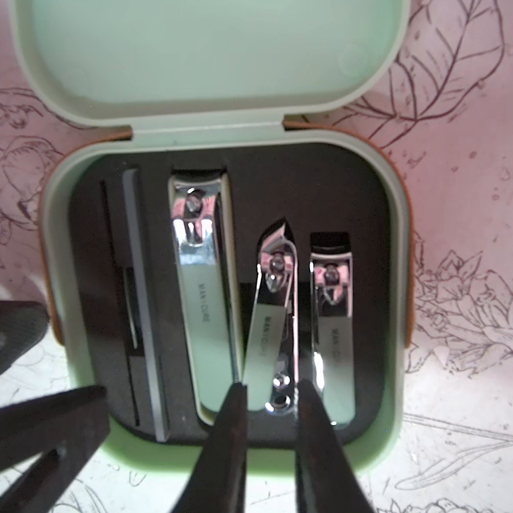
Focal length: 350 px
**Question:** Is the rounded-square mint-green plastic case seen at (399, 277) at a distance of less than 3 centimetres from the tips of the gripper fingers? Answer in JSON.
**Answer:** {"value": false}

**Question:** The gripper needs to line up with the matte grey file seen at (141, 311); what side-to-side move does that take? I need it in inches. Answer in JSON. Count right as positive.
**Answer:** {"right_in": -1.7}

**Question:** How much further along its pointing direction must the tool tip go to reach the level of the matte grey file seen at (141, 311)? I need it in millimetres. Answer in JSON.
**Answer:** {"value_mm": 24}

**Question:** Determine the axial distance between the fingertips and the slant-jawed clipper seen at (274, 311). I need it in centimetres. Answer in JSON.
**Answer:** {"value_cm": 2.0}

